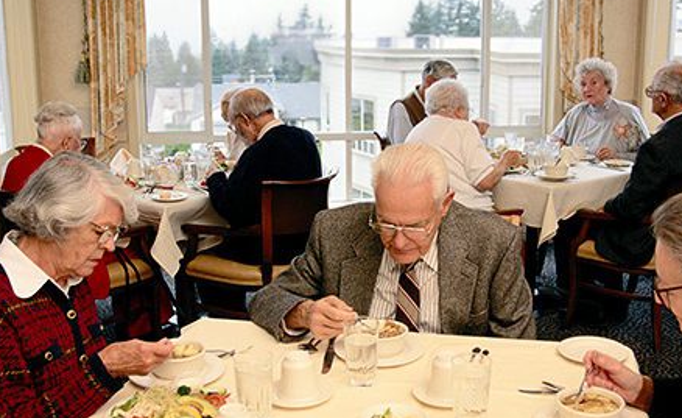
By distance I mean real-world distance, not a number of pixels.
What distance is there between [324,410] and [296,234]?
233cm

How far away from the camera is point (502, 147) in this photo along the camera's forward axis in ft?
18.2

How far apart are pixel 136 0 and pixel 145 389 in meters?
5.09

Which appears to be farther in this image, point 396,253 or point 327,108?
point 327,108

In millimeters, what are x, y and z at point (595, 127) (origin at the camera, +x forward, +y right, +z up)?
(5680, 1651, 531)

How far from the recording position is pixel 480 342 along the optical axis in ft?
7.23

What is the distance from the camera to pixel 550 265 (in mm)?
6163

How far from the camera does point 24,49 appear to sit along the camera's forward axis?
20.9 feet

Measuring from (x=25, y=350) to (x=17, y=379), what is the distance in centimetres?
7

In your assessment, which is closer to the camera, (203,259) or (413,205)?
(413,205)

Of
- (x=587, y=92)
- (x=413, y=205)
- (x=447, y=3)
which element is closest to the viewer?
(x=413, y=205)

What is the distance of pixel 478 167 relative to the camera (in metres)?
4.53

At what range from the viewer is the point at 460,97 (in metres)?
4.66

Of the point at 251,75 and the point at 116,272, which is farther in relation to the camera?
the point at 251,75

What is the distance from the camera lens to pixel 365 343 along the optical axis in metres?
1.93

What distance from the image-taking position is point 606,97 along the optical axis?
565 cm

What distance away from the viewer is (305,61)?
23.5 ft

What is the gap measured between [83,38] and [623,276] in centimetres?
414

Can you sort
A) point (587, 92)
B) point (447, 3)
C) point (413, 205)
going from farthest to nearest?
point (447, 3)
point (587, 92)
point (413, 205)

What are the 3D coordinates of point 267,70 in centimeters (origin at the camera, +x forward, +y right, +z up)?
(713, -59, 110)

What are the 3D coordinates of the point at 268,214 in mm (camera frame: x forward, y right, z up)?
(4008, -327, -25)

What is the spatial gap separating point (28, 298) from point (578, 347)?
1290mm

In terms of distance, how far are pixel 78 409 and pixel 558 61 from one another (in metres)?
5.75
